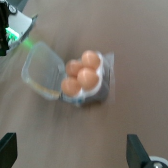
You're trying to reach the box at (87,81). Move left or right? right
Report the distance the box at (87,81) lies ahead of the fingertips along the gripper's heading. ~20.4 centimetres
